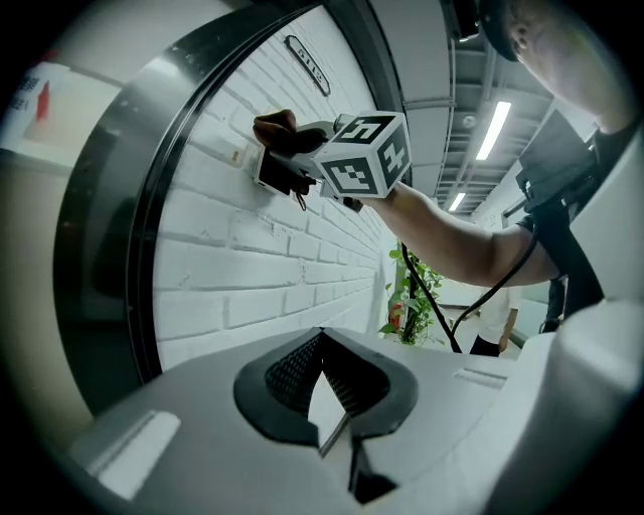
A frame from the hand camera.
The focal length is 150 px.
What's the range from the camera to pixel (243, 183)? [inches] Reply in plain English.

The depth is 8.6 inches.

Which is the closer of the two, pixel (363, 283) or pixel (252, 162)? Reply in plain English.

The closer one is pixel (252, 162).

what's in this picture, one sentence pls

A fisheye view past a gripper's black jaws shows a person reaching toward a white brick wall with a device that has a marker cube on it.

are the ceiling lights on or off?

on

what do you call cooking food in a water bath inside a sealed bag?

sous vide

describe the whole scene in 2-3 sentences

Black textured gripper jaws sit at the bottom of a fisheye view, facing a white painted brick wall beside a glossy black frame. On the right, a person in a dark cap and dark short sleeves extends an arm with a device carrying a black and white marker cube. Behind them are green leaves, another person in a light top and lit ceiling lights.

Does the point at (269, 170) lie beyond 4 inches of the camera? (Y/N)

Y.

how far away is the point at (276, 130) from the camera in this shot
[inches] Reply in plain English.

6.1 inches.

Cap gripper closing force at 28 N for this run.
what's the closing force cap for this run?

28 N

